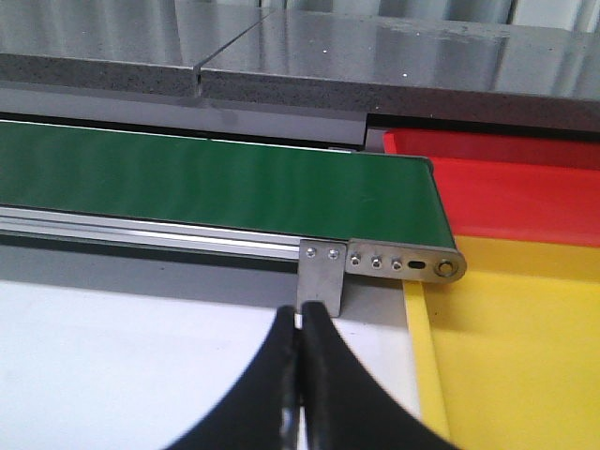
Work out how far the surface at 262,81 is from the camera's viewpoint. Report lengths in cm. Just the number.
59.1
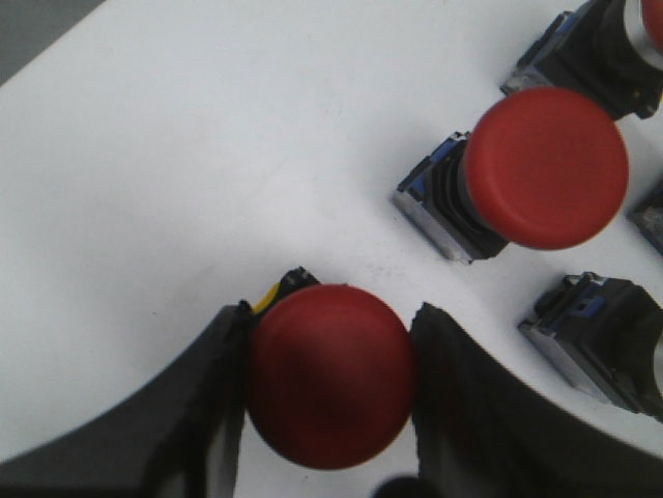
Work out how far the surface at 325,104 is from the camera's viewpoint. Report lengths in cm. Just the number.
18.8
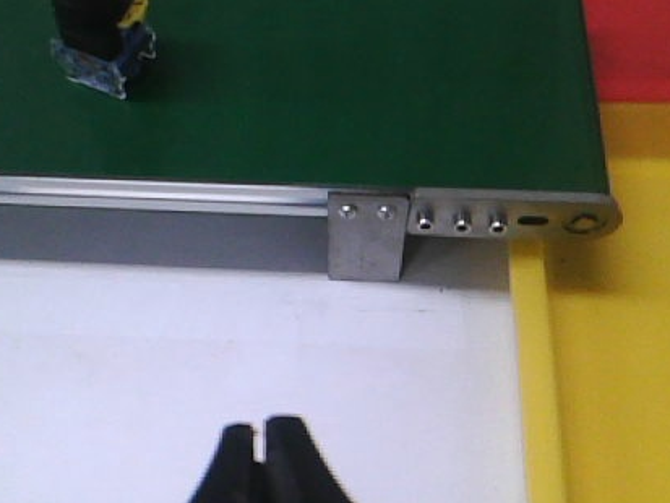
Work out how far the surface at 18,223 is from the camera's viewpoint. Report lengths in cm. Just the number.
40.0
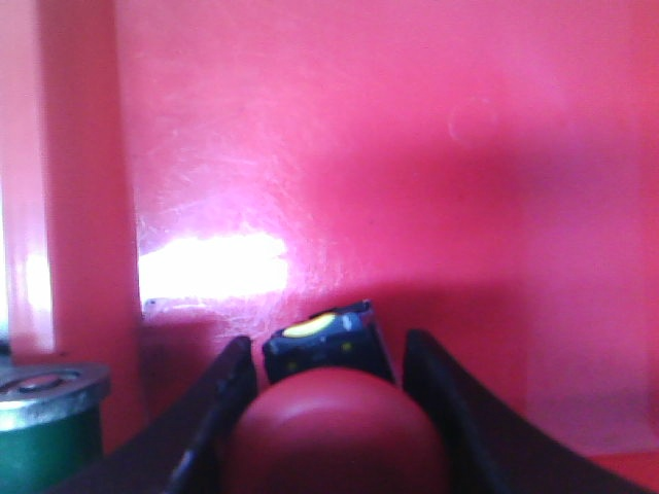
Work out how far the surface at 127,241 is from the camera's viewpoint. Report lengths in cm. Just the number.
16.6
